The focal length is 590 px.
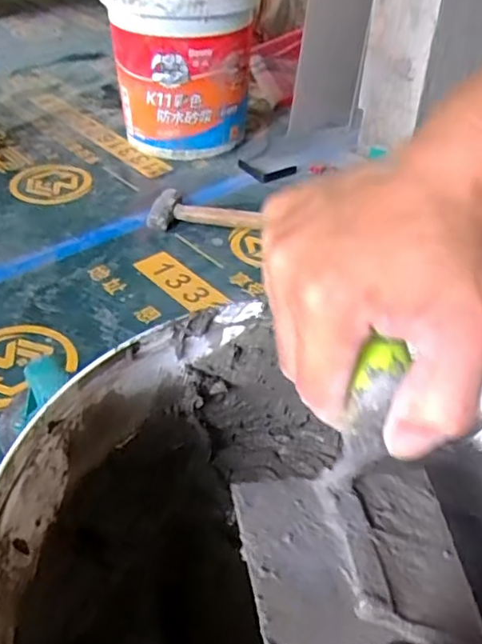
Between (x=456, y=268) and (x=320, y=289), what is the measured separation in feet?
0.147

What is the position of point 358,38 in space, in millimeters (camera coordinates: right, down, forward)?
(243, -582, 1241)

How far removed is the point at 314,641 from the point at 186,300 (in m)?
0.742

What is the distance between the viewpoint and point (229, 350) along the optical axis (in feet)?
1.192

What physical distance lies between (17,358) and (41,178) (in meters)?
0.498

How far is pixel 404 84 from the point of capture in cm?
120.8

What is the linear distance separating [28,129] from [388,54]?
798 mm

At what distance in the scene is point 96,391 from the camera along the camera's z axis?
31.5 centimetres

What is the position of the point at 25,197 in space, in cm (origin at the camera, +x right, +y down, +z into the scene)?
(-41.1, -23.6, 115.0)

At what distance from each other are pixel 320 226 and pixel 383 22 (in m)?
1.163

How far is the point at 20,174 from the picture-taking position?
46.68 inches

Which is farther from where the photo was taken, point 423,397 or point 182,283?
point 182,283

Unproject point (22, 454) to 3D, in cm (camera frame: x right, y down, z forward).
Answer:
(-10.0, 6.1, 27.3)

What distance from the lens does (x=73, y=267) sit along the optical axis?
3.225 feet

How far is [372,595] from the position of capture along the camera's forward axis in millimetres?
235

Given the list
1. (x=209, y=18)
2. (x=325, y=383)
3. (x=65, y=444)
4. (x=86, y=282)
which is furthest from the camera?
(x=209, y=18)

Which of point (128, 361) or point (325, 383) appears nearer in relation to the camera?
point (325, 383)

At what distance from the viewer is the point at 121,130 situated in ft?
4.518

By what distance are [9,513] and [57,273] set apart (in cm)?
74.9

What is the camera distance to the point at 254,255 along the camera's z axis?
1.034m

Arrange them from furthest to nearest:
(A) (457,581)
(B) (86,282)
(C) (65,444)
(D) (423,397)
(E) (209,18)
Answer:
(E) (209,18) → (B) (86,282) → (C) (65,444) → (A) (457,581) → (D) (423,397)

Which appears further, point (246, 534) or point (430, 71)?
point (430, 71)

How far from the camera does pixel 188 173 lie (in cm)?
124.0
